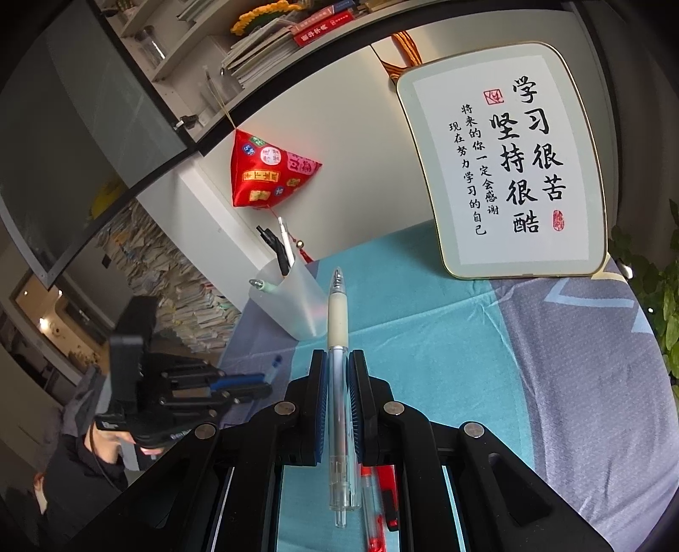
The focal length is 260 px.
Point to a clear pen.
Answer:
(338, 382)

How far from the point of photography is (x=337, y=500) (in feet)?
0.246

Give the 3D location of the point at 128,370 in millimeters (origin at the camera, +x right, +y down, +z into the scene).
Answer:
(-150, 58, 136)

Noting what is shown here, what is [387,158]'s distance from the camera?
1.663 ft

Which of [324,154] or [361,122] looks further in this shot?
[324,154]

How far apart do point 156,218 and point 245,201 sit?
1.459 feet

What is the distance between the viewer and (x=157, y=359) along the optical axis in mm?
219

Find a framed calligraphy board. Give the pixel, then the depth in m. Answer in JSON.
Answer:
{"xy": [509, 169], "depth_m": 0.190}

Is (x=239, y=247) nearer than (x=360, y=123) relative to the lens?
No

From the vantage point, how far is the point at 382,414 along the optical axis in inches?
2.87

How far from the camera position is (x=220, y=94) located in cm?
46.2

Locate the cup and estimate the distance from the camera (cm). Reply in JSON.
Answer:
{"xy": [293, 301], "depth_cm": 30.1}

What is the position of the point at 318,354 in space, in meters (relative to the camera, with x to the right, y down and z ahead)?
(-0.008, 0.029, 0.114)

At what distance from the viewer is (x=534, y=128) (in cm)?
15.5

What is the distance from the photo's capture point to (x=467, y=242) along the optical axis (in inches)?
9.80

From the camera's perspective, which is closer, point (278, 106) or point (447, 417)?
point (447, 417)

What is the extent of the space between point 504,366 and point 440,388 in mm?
60

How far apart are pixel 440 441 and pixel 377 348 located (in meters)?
0.211

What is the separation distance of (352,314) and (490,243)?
18.6 centimetres

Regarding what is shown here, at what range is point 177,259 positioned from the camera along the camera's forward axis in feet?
3.034
